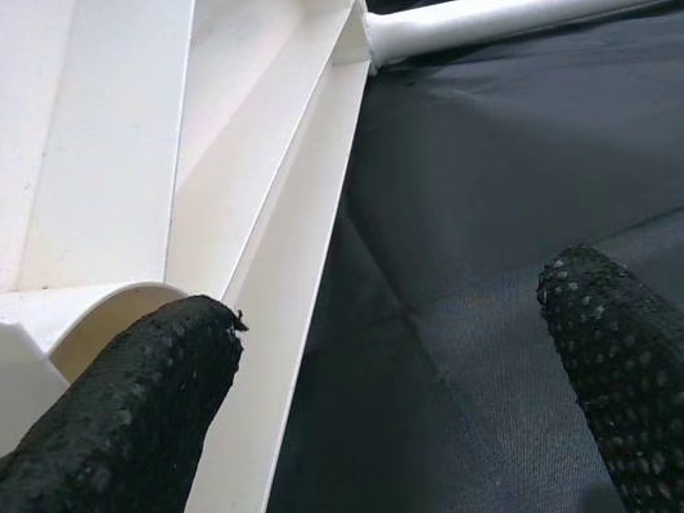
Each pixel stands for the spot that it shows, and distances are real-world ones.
Determine the distance from the spot at pixel (626, 140) to the spot at pixel (616, 301).
Around 26.9 cm.
Quick sanity check: the spot at pixel (166, 311) more than 4 cm out from the camera? (yes/no)
Yes.
Is the spot at pixel (626, 140) nearer to the point the photo was taken from than the spot at pixel (616, 301)? (yes/no)
No.
What's the range from the camera to the spot at pixel (577, 52)?
Around 43.4 cm.
Of the spot at pixel (640, 77) and the spot at pixel (220, 359), which lies nearer to the camera?
The spot at pixel (220, 359).
I need to know if the spot at pixel (487, 311) is closer than 45 cm to the camera. (yes/no)
Yes.
For the log: distance between the spot at pixel (487, 311) and the spot at pixel (220, 359)?
Around 15.1 cm.
